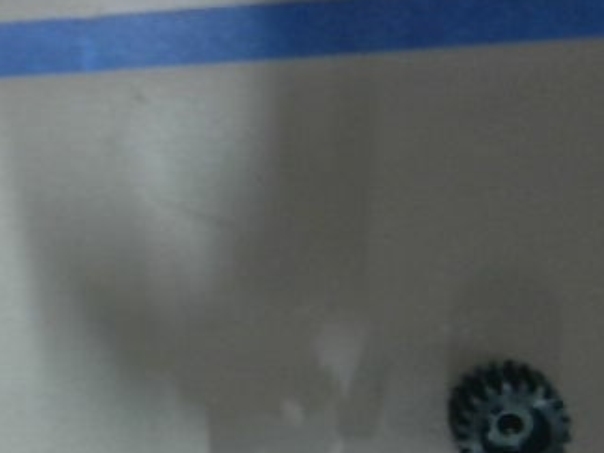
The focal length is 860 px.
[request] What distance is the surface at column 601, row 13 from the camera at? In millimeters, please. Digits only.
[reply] 162
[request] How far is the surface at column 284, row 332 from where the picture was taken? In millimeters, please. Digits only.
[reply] 178
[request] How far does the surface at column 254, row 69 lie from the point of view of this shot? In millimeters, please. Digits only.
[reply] 164
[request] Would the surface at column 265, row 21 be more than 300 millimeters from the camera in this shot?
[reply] No
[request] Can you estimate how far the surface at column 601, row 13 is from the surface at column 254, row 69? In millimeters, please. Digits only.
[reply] 63
